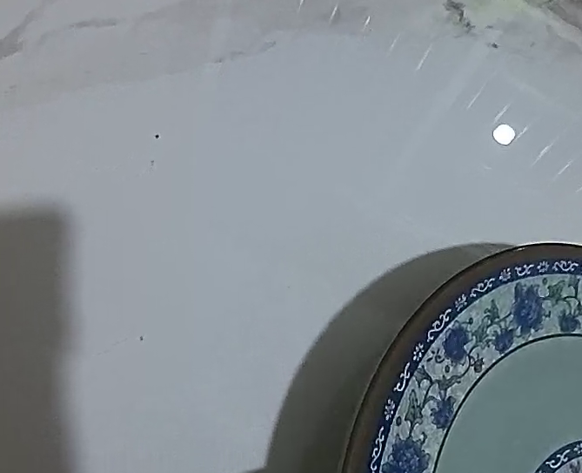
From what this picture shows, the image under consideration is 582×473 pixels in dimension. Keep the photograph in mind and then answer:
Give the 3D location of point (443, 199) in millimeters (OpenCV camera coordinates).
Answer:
(54, -14, 188)

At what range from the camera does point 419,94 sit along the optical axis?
218 mm

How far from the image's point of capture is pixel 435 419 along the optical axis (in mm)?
129

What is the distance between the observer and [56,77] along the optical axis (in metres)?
0.18

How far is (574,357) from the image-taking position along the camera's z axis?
15.3 cm

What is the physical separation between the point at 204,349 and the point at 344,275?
4.9cm

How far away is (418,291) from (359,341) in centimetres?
2.8

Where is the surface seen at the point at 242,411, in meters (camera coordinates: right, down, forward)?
(-0.013, 0.044, 0.132)

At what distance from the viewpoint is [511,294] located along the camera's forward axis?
5.88 inches

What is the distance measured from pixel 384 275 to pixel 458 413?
1.94 inches

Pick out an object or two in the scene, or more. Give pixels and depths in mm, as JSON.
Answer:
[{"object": "white marble table", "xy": [110, 126], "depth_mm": 172}]

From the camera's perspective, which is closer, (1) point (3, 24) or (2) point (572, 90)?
(1) point (3, 24)

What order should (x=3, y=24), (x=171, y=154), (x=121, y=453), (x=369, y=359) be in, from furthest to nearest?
(x=3, y=24)
(x=171, y=154)
(x=369, y=359)
(x=121, y=453)

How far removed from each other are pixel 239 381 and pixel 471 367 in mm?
64

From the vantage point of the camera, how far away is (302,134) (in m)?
0.19

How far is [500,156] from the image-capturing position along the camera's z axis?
0.21 metres

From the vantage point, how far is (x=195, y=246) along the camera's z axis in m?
0.15

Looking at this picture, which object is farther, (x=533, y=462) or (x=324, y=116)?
(x=324, y=116)
